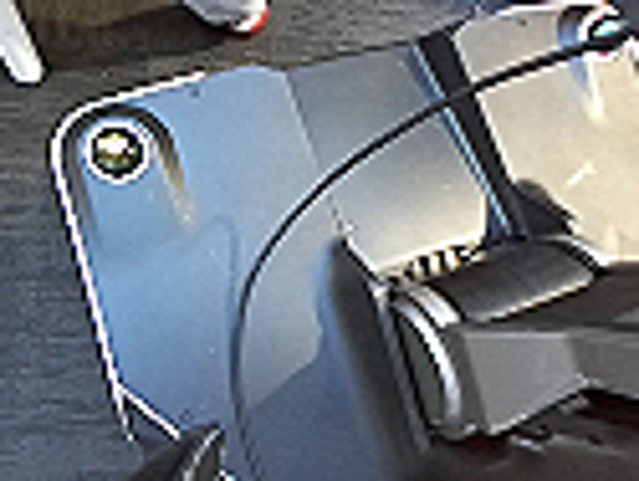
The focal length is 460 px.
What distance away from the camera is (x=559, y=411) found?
295mm

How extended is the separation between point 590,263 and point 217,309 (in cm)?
31.0

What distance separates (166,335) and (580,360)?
294 millimetres

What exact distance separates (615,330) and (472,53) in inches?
14.46

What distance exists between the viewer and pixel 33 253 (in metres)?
0.588

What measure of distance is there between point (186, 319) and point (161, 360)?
4.0 cm

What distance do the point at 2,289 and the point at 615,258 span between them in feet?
2.435

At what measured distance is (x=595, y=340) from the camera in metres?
0.250

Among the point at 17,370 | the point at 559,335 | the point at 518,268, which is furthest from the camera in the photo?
the point at 17,370

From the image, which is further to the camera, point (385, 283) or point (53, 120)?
point (53, 120)

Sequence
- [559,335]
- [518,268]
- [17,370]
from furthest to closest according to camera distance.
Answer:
[17,370] > [518,268] > [559,335]

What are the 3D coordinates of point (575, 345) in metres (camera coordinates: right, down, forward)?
(0.138, 0.057, 0.261)

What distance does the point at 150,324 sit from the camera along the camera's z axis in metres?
0.373

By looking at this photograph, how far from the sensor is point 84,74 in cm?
63.4

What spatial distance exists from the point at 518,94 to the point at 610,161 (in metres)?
0.128

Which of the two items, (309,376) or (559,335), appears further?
(309,376)

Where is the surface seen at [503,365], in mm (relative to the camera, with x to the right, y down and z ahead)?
(117, 81, 304)

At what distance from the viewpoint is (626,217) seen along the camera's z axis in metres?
0.530

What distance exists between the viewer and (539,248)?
41.4 centimetres

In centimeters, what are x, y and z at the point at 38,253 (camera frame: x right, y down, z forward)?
(-38.3, 1.7, 58.9)

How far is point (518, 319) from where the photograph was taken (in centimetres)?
31.0

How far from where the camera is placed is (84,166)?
14.86 inches

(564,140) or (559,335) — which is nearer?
(559,335)
